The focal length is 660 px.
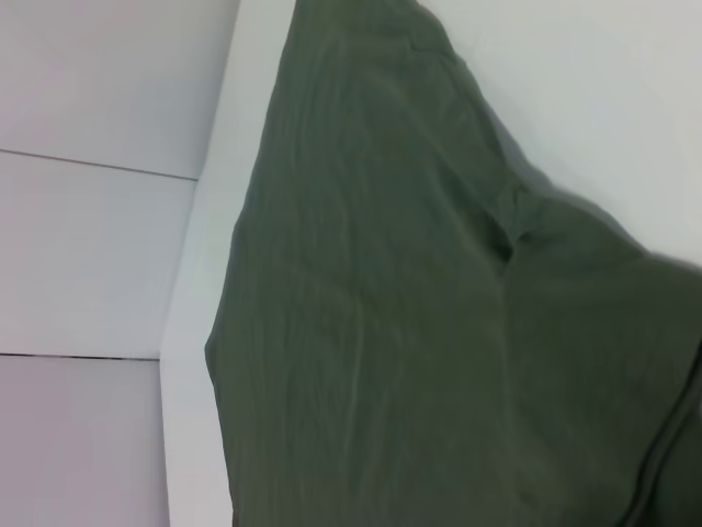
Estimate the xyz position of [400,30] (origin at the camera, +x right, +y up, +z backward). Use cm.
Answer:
(2.7, 14.3, -40.7)

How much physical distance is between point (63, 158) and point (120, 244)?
0.166 m

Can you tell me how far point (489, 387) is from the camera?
29.2cm

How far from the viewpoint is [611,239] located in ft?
0.774

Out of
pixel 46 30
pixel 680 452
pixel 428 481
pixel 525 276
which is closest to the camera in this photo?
pixel 680 452

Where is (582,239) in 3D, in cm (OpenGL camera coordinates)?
(8.4, 0.9, -24.8)

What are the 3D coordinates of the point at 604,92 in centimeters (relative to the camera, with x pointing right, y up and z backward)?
(9.3, 6.5, -25.2)

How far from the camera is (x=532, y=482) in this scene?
25.7 centimetres

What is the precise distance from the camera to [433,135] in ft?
1.170

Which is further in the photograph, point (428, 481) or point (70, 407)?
point (70, 407)

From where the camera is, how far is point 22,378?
1.096 metres

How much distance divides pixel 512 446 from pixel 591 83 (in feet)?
0.483

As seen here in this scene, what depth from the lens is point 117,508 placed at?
3.286ft

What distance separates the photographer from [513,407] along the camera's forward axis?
0.273 m

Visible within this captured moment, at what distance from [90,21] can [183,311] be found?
43.5 centimetres

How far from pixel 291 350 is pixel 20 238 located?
629 mm

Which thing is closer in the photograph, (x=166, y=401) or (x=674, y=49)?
(x=674, y=49)

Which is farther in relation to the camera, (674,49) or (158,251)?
(158,251)

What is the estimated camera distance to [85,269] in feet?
3.459

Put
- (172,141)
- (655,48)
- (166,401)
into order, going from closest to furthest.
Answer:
(655,48), (172,141), (166,401)

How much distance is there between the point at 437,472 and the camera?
0.326m

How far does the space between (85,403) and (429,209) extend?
3.058 ft

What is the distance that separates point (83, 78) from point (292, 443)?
1.942 feet
